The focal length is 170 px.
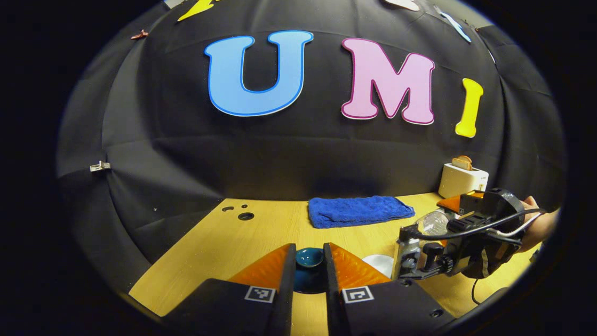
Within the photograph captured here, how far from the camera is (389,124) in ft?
1.56

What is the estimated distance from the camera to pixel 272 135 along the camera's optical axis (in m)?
0.50

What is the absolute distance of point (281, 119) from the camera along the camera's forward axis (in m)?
0.48

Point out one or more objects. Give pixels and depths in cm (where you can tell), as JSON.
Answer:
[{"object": "wooden table", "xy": [262, 233], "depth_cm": 43.0}, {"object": "dark blue teacup lid", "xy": [309, 257], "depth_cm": 12.3}, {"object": "white teacup", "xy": [379, 263], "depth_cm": 27.6}, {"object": "folded blue towel", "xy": [358, 209], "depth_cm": 52.6}, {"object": "bottle", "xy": [433, 221]}, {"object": "white toaster", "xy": [462, 180]}]

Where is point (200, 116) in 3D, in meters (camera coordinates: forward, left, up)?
(0.465, 0.313, 0.184)

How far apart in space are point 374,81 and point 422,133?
267mm

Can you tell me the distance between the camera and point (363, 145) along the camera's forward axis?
20.13 inches

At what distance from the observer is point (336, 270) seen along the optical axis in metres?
0.09

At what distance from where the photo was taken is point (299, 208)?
0.58 m

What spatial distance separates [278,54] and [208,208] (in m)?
0.67

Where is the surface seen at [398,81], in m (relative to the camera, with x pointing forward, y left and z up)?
(0.411, -0.310, 0.313)

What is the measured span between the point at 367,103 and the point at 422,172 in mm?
382

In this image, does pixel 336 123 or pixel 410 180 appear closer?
pixel 336 123

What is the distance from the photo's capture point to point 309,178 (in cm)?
57.5

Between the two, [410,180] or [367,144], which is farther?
[410,180]

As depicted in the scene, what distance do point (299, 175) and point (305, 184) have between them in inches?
1.79

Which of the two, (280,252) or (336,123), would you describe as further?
(336,123)

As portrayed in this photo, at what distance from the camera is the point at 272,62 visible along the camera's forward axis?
1.301ft
